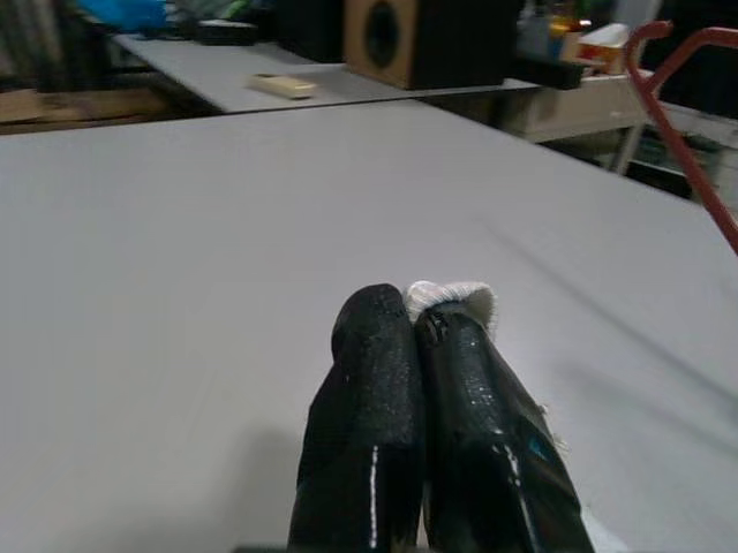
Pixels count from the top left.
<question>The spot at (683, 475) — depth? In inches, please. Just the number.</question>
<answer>8.3</answer>
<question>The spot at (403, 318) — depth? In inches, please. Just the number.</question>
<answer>3.1</answer>
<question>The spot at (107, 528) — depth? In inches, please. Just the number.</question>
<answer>6.7</answer>
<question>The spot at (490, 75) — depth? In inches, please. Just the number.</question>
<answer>34.8</answer>
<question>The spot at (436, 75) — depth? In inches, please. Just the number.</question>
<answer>32.4</answer>
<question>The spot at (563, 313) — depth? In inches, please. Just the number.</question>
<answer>12.2</answer>
